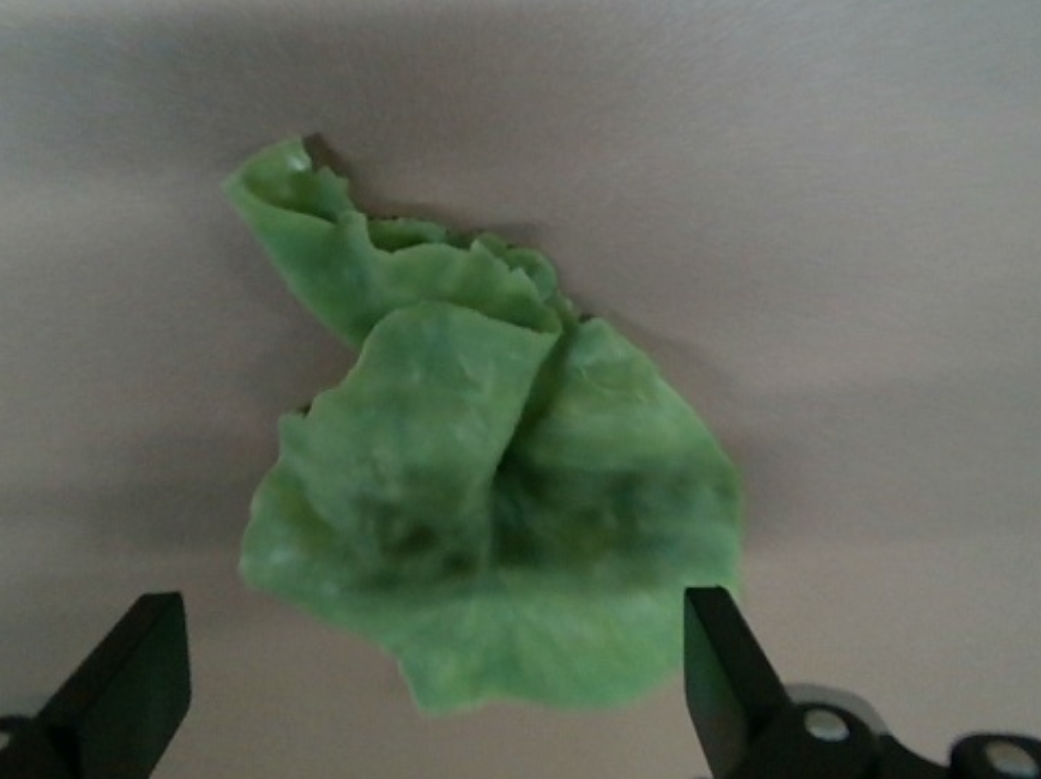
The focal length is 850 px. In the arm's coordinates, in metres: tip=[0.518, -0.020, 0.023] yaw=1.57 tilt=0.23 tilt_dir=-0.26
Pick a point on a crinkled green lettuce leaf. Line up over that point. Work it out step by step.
Crinkled green lettuce leaf: pixel (499, 503)
Going straight down, the gripper lands at: (438, 600)
Offset right in the picture: about 0.012 m
Offset up in the picture: about 0.018 m
Picture right, in the arm's axes = (cos(yaw), sin(yaw)) = (cos(1.57), sin(1.57)) = (0.001, 1.000)
Picture up, in the arm's axes = (-sin(yaw), cos(yaw)) = (-1.000, 0.001)
Move = offset right * picture right + offset up * picture up = 0.012 * (0.001, 1.000) + 0.018 * (-1.000, 0.001) = (-0.018, 0.012) m
Goal = tip + move = (0.518, -0.020) + (-0.018, 0.012) = (0.500, -0.008) m
Length of the move = sqrt((-0.018)^2 + 0.012^2) = 0.022 m
Lined up before moving (within 0.02 m)? 0.022 >= 0.02, so no
